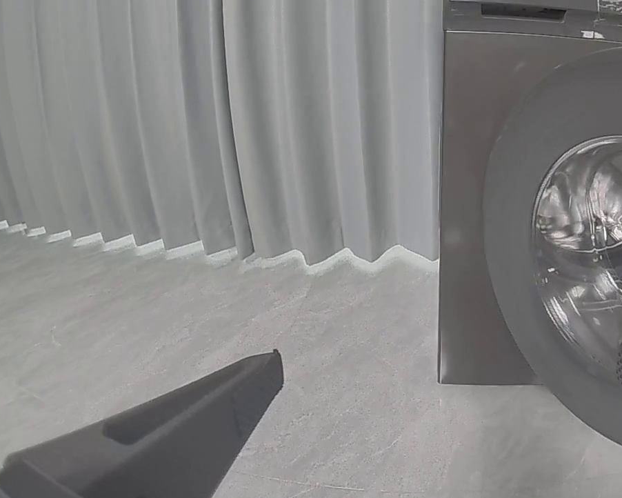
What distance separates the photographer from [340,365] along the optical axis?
88.1 cm

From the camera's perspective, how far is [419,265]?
1.178m

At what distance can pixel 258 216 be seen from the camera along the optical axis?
1.255 m

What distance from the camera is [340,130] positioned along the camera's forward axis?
1053mm

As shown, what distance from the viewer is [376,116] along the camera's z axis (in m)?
1.006

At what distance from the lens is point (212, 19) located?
94.0 centimetres

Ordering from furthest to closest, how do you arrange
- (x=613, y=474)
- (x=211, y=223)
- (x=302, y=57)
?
1. (x=211, y=223)
2. (x=302, y=57)
3. (x=613, y=474)

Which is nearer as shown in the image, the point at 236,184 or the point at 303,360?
the point at 303,360

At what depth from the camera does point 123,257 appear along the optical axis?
4.907 feet

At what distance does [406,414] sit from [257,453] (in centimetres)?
30.9

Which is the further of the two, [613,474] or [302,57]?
[302,57]

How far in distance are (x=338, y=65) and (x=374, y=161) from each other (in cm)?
30.9

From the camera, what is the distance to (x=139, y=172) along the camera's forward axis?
1.387 m

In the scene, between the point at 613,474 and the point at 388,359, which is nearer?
the point at 613,474

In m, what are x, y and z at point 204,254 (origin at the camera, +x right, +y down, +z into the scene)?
(-0.410, 0.029, 1.445)

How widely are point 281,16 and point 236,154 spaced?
1.458ft

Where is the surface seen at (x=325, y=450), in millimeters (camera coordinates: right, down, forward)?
(7, 397, 696)

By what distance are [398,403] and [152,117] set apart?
1168 millimetres

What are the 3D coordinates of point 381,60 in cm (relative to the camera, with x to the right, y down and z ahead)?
(17.7, -53.5, 92.4)

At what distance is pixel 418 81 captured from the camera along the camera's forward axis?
89.6cm

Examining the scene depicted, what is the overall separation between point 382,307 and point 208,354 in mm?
487

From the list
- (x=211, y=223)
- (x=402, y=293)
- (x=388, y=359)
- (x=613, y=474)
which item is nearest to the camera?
(x=613, y=474)

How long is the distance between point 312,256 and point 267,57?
653mm
